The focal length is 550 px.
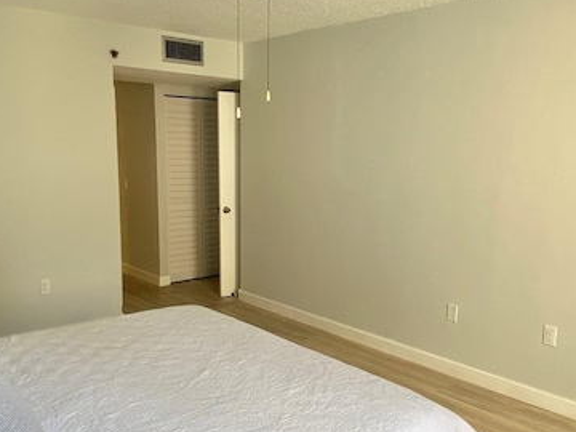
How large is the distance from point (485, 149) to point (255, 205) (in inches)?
92.7

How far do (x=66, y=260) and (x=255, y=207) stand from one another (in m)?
1.80

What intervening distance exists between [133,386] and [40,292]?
2.37 metres

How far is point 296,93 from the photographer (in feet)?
15.3

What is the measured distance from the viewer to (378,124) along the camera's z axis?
13.4 ft

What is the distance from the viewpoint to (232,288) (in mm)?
5553

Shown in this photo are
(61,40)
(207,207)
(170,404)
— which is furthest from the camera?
(207,207)

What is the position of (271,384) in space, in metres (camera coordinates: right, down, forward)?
(-0.07, 0.67, 2.13)

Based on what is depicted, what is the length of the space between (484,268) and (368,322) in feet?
3.53

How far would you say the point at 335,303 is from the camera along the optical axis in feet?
14.8

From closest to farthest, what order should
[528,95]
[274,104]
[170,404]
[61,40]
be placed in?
1. [170,404]
2. [528,95]
3. [61,40]
4. [274,104]

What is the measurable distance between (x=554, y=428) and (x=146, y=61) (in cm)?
389

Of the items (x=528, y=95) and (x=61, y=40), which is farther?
(x=61, y=40)

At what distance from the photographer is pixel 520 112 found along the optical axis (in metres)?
3.31

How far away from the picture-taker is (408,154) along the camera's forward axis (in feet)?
12.8

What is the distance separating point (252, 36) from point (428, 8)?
1.66 metres

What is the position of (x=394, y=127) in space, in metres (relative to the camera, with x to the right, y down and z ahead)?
(0.76, -0.63, 3.98)

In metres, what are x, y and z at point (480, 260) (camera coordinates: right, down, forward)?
(1.24, 0.29, 3.54)

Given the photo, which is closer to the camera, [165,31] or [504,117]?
[504,117]

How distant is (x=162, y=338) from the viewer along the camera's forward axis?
261cm

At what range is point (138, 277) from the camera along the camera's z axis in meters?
6.24

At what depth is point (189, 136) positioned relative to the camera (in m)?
5.95

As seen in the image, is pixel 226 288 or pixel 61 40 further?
pixel 226 288
